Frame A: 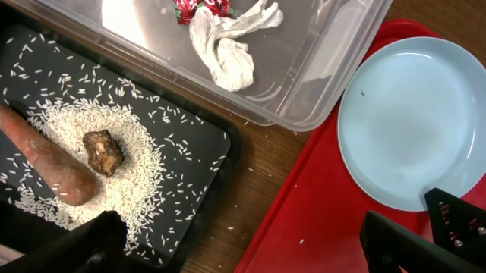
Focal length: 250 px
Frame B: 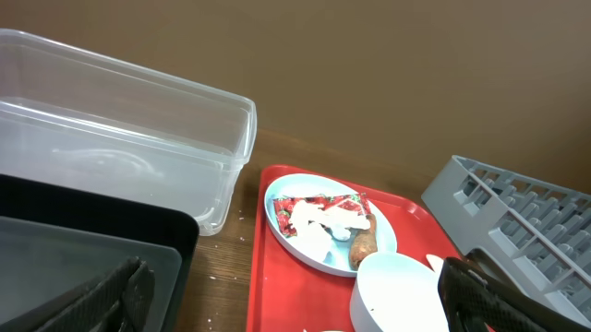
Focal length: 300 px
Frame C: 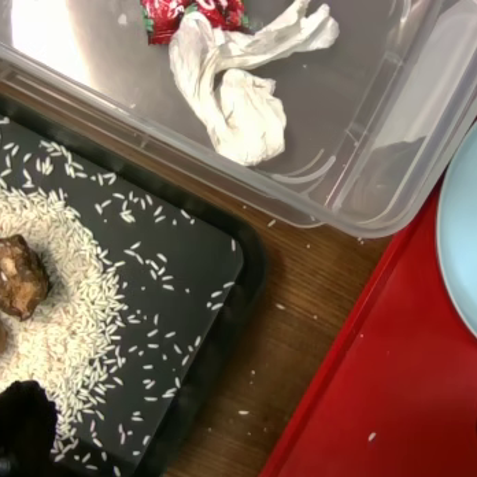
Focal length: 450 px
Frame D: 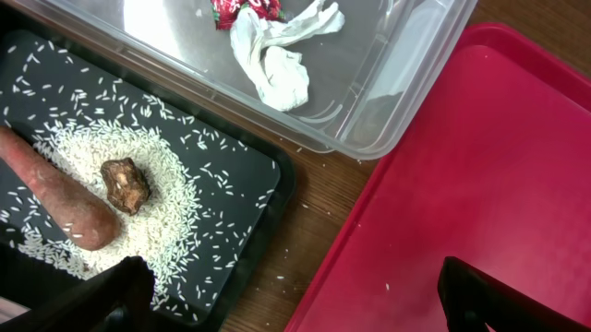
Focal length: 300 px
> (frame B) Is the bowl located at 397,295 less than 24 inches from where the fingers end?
yes
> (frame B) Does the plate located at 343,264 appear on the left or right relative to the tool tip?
right
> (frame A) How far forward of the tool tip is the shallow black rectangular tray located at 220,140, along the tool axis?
~6.3 inches
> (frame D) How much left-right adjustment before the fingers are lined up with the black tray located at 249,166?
left 1.5 inches
